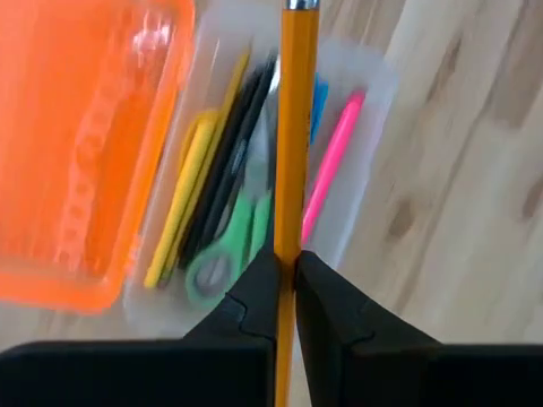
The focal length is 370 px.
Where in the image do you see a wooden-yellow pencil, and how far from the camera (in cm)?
(296, 135), 8.6 cm

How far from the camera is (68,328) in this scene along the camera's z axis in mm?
265

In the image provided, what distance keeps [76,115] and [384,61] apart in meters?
0.22

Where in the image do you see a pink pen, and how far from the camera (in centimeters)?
(329, 158), 26.2 centimeters

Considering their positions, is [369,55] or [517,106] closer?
[369,55]

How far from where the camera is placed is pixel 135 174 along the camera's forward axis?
0.26 m

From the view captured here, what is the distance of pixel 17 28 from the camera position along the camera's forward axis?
0.22 meters

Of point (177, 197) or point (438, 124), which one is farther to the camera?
point (438, 124)

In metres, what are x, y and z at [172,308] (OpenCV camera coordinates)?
(-0.073, 0.076, 0.264)

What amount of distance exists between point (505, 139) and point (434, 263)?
116 mm

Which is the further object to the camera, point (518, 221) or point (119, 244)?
point (518, 221)

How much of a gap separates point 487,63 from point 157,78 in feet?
0.83

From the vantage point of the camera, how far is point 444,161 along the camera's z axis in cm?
29.8

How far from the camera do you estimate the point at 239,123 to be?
25.4cm

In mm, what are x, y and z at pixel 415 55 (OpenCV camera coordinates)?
(109, -112, 281)

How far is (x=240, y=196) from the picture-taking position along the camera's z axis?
0.26 m

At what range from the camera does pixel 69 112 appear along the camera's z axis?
23.9 centimetres

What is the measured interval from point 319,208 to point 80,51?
0.638ft

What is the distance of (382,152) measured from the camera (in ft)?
0.94
